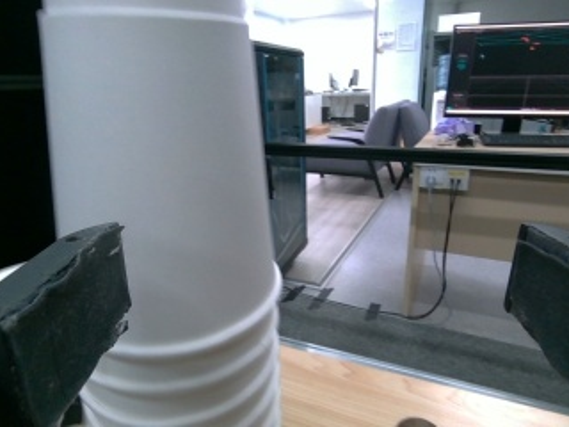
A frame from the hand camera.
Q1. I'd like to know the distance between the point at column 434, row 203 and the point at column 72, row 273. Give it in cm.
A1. Looks like 156.3 centimeters.

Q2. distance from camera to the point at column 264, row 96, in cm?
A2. Close to 159.2 centimeters.

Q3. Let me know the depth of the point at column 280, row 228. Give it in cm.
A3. Approximately 194.7 centimeters.

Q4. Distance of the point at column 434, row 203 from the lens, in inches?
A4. The camera is 59.0 inches from the point at column 434, row 203.

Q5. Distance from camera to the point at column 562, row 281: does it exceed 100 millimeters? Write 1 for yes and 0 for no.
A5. 0

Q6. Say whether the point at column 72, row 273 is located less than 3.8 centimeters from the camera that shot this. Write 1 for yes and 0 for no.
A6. 0

